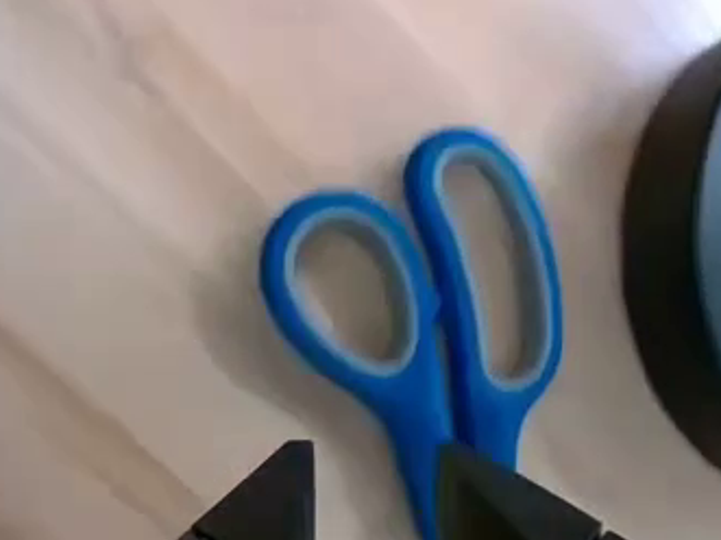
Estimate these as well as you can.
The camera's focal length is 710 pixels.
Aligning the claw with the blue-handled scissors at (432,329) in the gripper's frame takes 1.7cm right and 0.1cm up.
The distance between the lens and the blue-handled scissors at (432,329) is 17.7cm.
